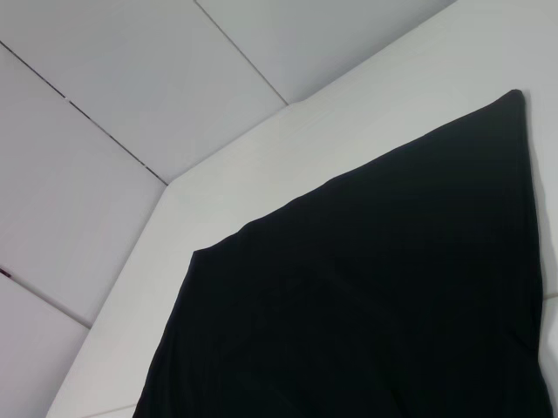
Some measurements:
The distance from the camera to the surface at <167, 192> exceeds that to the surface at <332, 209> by 58.9 centimetres.
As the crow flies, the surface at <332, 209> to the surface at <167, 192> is 68.0 centimetres.
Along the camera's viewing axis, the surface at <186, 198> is 111.9 centimetres out.
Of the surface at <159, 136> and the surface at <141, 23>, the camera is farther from the surface at <159, 136>.
